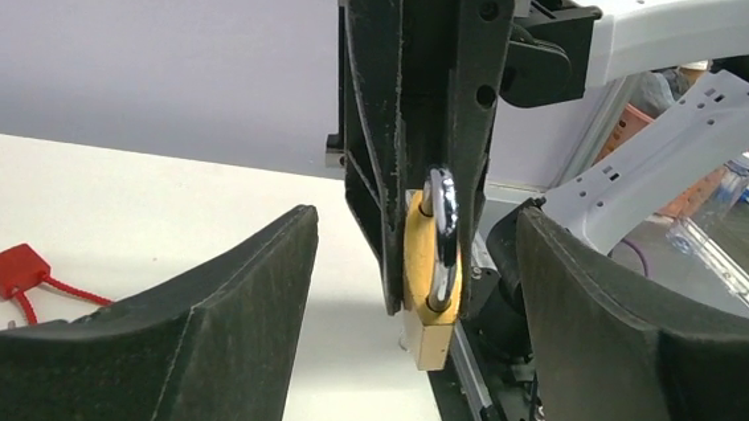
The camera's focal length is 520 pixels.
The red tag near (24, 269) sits 39.4 cm from the gripper's fingertips.
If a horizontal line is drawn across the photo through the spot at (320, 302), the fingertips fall above it.
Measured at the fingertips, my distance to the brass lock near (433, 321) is 3.0 cm.
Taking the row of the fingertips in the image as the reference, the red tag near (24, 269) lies below it.
